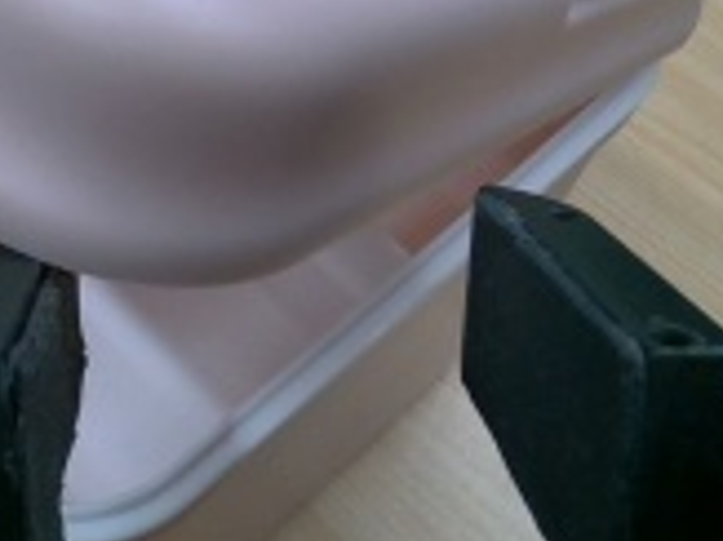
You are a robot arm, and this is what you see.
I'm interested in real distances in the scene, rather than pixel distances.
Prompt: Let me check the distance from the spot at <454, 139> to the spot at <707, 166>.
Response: 26.5 centimeters

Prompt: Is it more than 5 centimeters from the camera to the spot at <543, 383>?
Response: yes

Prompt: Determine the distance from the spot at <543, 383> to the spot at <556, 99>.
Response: 5.7 centimeters

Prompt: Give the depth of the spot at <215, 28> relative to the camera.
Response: 7.5 centimeters

